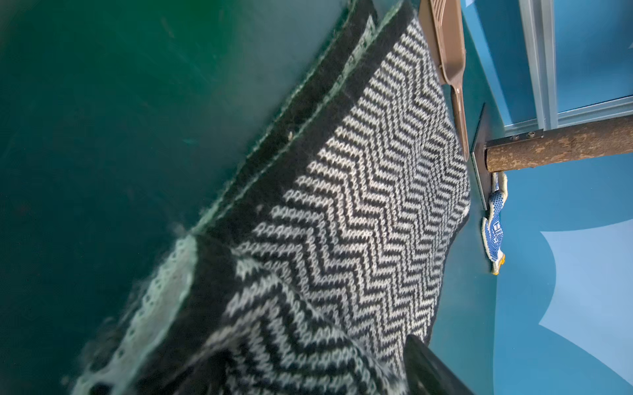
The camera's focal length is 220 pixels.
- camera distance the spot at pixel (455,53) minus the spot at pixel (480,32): -10.8cm.
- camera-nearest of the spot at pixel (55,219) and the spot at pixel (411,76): The spot at pixel (55,219).
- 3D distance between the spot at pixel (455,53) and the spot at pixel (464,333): 37.8cm.
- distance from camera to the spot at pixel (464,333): 35.5cm.
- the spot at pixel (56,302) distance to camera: 6.8cm.
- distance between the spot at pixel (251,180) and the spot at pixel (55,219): 6.4cm.
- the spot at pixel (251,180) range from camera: 10.6cm.
